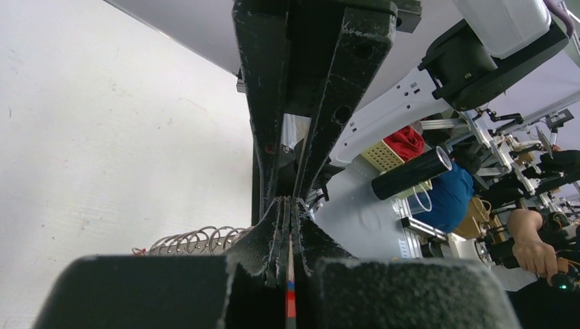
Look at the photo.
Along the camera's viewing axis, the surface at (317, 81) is 145 millimeters out.
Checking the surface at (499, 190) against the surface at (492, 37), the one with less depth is the surface at (492, 37).
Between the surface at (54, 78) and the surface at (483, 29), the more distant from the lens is the surface at (54, 78).
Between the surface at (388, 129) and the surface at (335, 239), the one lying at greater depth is the surface at (335, 239).
